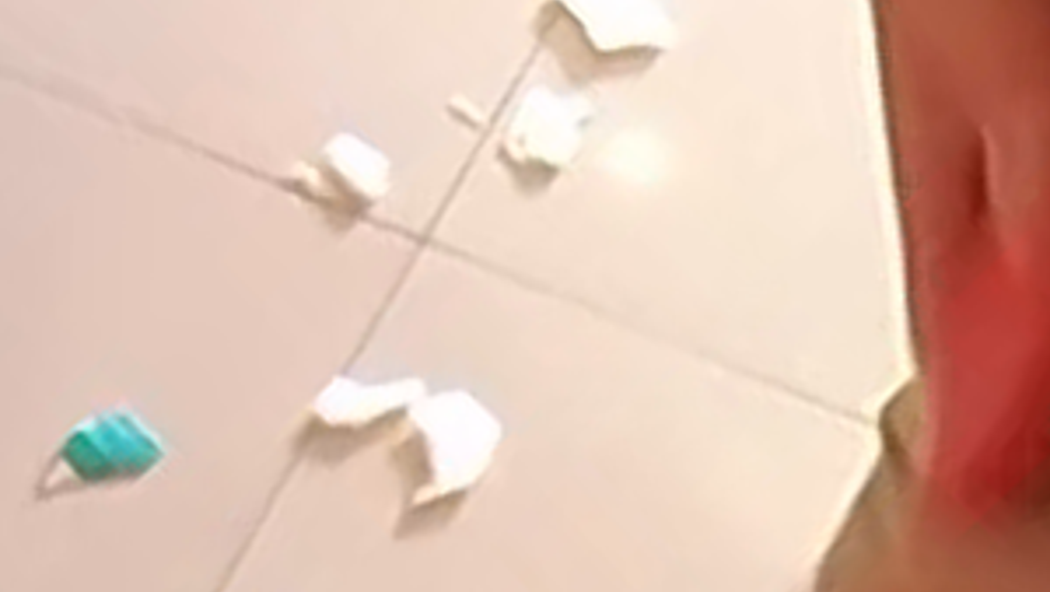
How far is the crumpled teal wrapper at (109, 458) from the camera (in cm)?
120.6
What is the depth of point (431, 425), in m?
1.191
